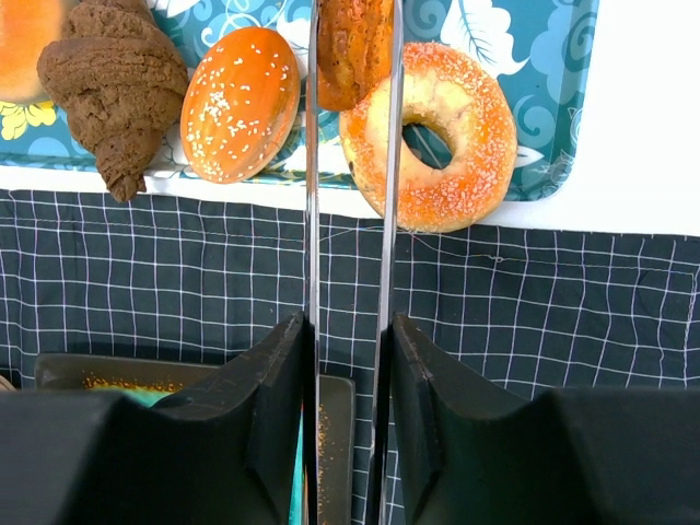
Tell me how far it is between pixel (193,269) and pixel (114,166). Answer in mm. 76 mm
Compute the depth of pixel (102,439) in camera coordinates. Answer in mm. 32 mm
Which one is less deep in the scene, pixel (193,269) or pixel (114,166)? pixel (114,166)
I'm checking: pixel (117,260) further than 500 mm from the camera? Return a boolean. false
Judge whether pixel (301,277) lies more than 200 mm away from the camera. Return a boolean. true
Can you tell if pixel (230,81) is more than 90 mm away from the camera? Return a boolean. true
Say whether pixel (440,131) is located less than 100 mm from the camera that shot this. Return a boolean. false
